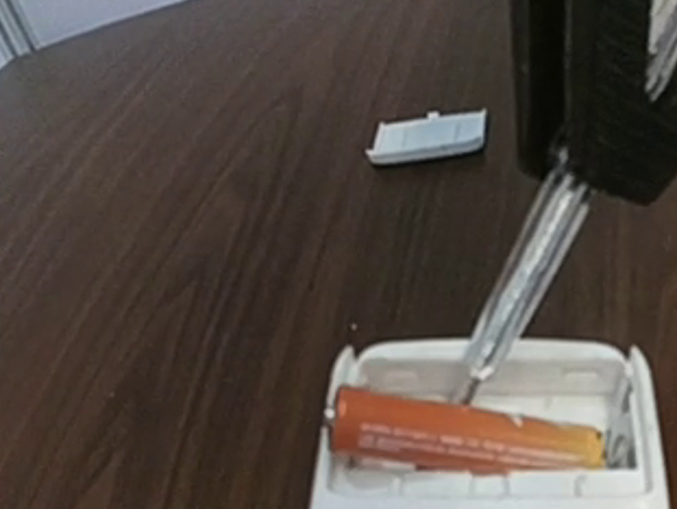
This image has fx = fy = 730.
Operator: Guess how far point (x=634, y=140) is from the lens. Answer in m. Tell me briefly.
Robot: 0.102 m from the camera.
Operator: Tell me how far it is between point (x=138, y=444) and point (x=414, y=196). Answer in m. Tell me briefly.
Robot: Looks like 0.140 m.
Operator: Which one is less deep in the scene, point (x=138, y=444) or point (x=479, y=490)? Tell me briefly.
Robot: Closer: point (x=479, y=490)
